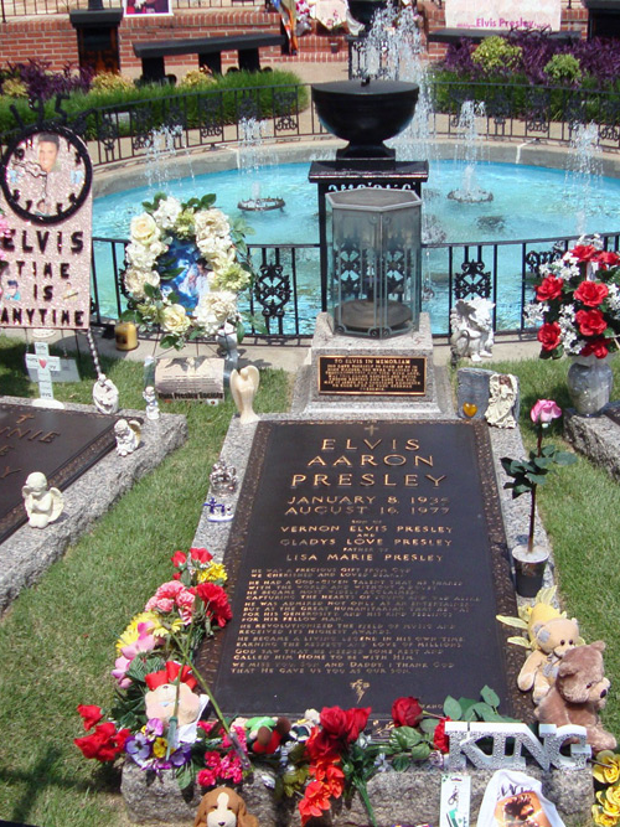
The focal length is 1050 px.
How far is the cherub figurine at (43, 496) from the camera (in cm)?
646.1
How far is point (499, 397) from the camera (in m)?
7.586
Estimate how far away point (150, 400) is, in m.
7.934
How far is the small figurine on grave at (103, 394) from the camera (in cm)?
788.7
